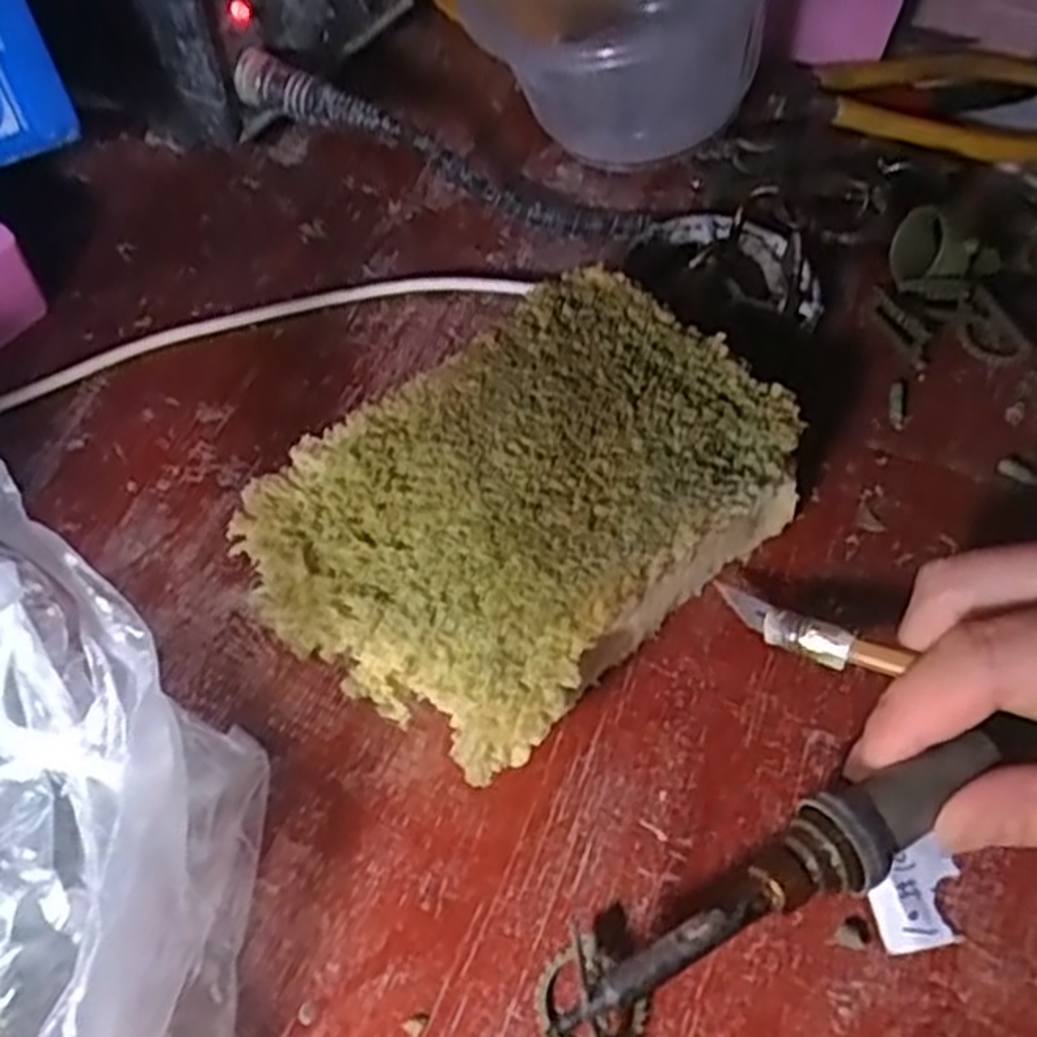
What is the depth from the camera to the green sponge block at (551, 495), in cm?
27.3
